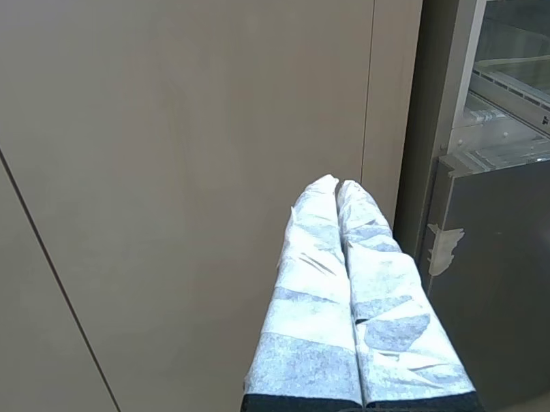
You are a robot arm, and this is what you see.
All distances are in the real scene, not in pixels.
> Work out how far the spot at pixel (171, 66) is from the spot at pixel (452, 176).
410 mm.
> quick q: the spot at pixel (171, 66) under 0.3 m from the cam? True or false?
False.
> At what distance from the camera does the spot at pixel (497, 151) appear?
676 mm.
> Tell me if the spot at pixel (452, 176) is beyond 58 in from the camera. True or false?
False.
